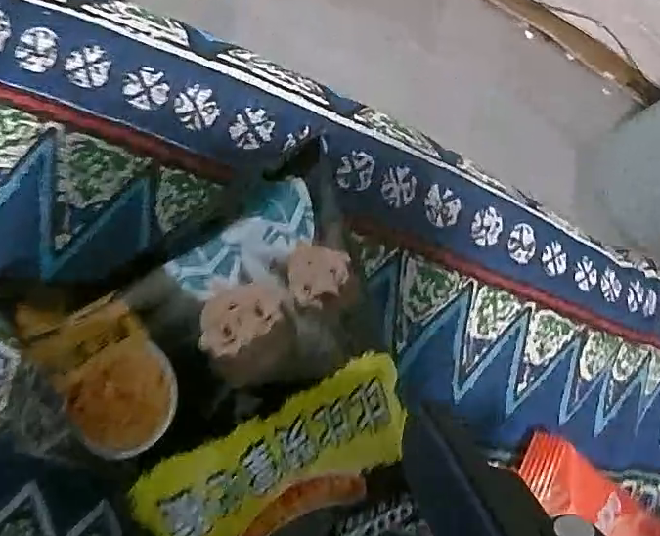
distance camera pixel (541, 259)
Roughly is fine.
Roughly 18 centimetres from the viewpoint.
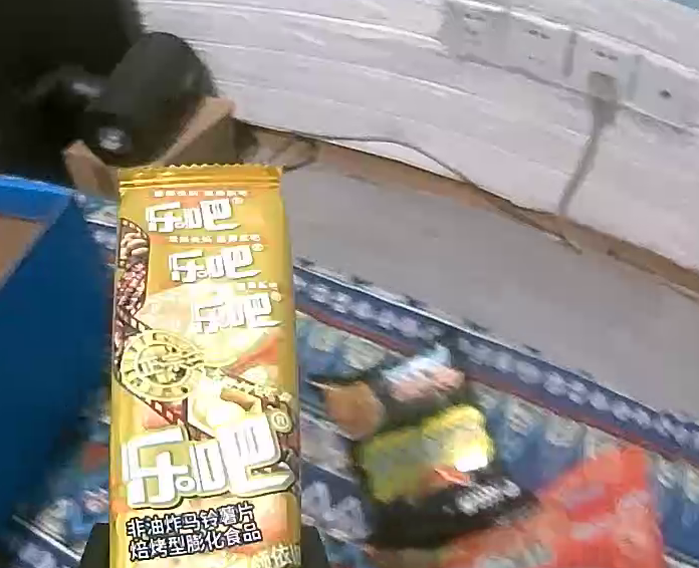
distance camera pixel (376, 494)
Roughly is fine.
Roughly 28 centimetres from the viewpoint.
